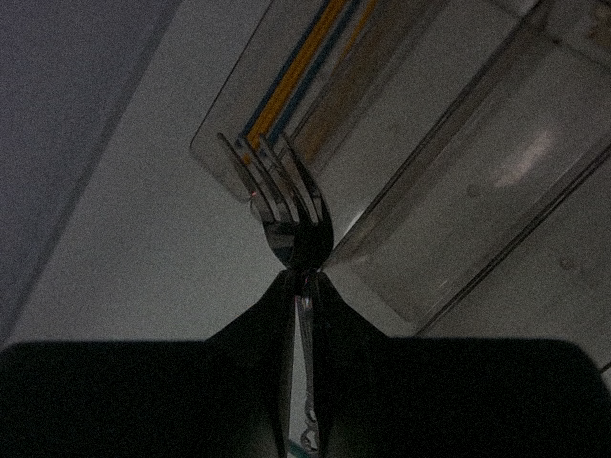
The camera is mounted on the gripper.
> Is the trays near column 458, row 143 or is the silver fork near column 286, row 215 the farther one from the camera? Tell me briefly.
The trays is the more distant one.
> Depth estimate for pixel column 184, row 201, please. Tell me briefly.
15.8 inches or so.
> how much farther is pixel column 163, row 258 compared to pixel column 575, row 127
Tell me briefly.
Looks like 6.7 inches.
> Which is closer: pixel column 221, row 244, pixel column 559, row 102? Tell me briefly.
Pixel column 559, row 102, I think.
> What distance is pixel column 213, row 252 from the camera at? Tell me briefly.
Roughly 15.3 inches from the viewpoint.
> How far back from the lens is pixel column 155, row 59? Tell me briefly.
That's 16.2 inches.
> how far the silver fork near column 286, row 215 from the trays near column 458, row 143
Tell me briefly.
~7.9 inches
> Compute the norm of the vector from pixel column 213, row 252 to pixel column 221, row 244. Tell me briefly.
Best guess: 0.6 inches.
